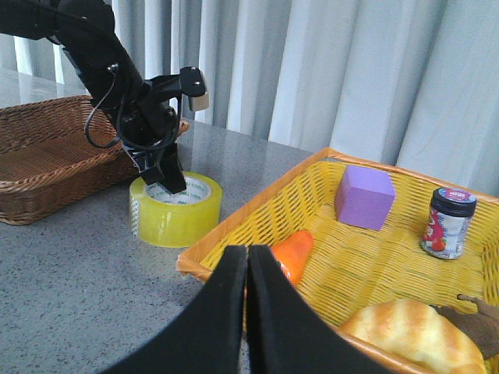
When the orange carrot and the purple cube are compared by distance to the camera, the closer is the orange carrot.
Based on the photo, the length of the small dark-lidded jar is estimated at 8.5 centimeters.
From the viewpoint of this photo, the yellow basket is 36.1 centimeters away.
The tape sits 43.0 centimeters from the camera.
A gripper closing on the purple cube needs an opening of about 7.7 centimeters.
